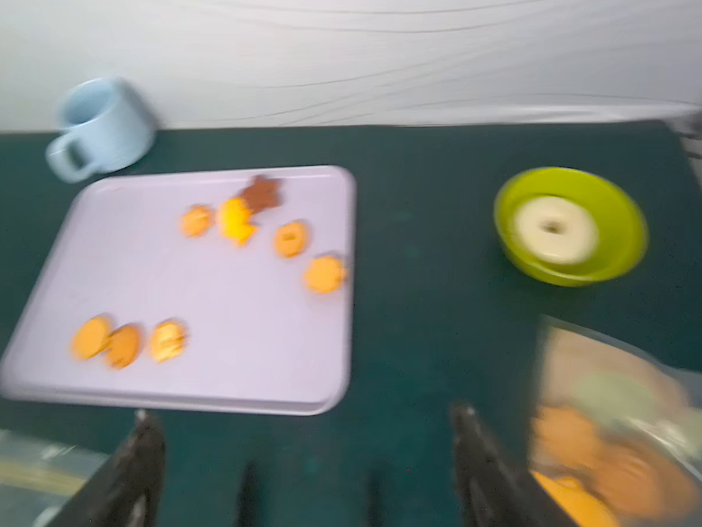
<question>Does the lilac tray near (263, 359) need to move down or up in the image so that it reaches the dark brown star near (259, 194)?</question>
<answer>Up</answer>
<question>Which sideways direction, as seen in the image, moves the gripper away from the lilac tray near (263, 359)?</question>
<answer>Right</answer>
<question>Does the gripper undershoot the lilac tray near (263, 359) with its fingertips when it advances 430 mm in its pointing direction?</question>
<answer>Nope</answer>
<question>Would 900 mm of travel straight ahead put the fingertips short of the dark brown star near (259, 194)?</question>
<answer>Nope</answer>
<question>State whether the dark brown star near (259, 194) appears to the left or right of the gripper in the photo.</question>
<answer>Left</answer>
